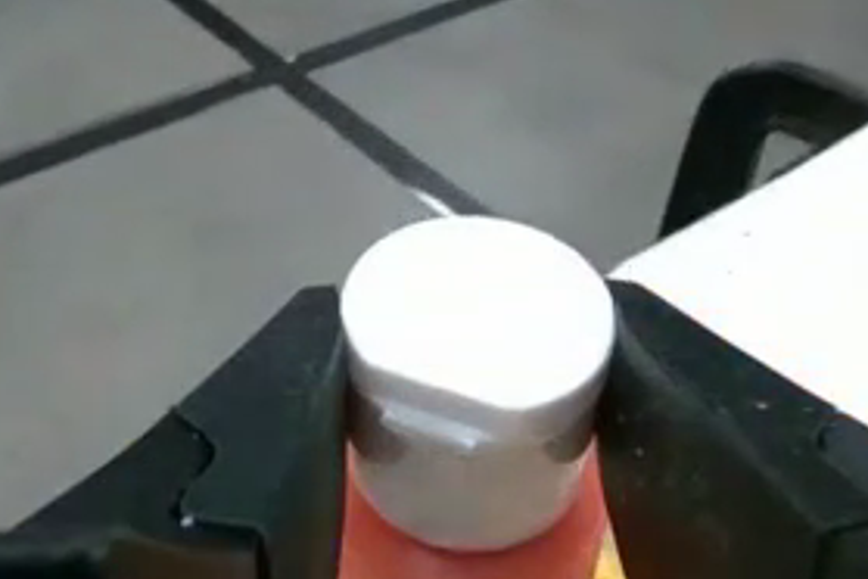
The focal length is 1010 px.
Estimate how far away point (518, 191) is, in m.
1.841
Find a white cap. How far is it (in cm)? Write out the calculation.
Position in the image: (474, 303)
Opposite edges: (477, 219), (477, 549)
Size in the image = 549 - 219 = 330 px
Actual size ~ 3.2 cm
Distance = focal length * actual size / size in the image = 1010 * 3.2 / 330 = 9.8 cm
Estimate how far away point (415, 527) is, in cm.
9.9
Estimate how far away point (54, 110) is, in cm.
201.0
